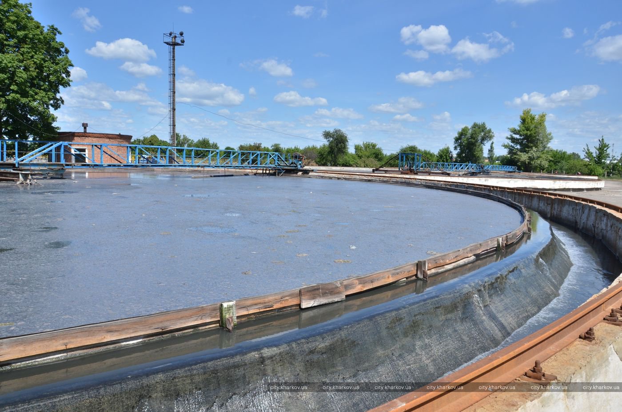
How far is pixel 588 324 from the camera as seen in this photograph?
4988mm

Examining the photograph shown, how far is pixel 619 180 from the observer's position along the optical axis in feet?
196

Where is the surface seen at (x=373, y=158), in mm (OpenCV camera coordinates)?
(11638, -8718, 75250)

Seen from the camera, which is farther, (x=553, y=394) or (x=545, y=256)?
(x=545, y=256)

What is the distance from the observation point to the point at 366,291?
21.0 ft

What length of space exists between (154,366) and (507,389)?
131 inches

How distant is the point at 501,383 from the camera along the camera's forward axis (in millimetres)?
3703

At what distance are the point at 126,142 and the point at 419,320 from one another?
1758 inches

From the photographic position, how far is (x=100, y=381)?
369cm

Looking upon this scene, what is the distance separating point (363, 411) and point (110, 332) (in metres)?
2.73

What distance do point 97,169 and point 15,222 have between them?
30138 mm

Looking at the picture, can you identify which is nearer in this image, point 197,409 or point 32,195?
point 197,409

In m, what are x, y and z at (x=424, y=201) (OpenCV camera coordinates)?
(5.38, -0.23, 19.27)

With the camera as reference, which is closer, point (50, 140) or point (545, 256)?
point (545, 256)

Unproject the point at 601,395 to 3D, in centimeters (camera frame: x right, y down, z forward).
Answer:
(320, 209, 448)

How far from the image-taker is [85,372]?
3844mm

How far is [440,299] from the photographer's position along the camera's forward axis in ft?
20.5

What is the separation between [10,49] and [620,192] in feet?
155

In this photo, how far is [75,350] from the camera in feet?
13.4

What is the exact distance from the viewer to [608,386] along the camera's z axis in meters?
4.66

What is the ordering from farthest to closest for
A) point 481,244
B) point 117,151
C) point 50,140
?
point 117,151 → point 50,140 → point 481,244

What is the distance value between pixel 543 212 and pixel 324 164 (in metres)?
51.8

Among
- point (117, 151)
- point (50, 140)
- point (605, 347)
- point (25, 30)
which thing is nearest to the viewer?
point (605, 347)
